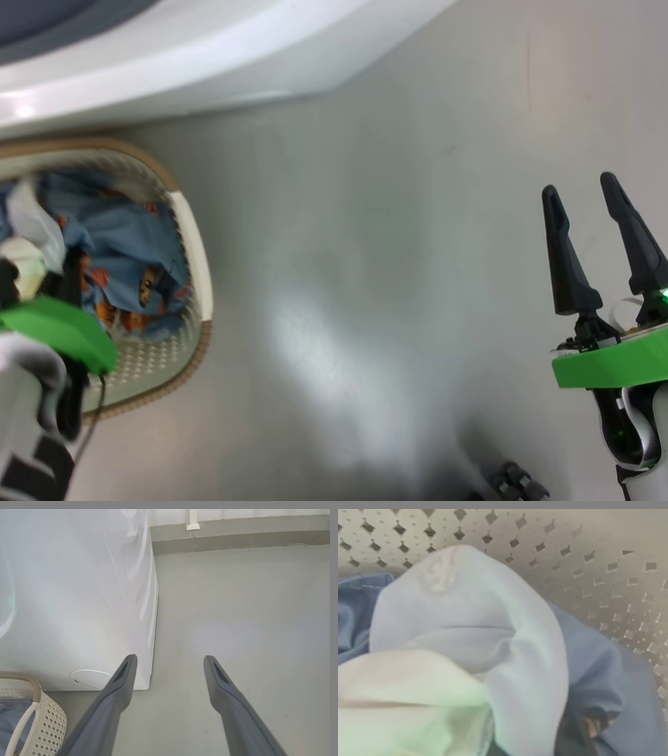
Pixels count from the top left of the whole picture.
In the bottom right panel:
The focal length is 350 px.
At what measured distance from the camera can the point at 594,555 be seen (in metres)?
0.136

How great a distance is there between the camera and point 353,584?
163 millimetres

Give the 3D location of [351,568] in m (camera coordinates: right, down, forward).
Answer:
(-0.063, -0.027, 0.158)

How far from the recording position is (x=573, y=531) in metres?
0.128

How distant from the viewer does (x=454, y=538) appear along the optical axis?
0.458ft

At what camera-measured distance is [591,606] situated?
164 millimetres

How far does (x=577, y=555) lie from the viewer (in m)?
0.140

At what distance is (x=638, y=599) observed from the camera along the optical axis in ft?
0.462

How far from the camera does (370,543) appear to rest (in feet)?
0.465

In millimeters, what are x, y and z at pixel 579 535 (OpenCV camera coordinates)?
(28, -36, 130)
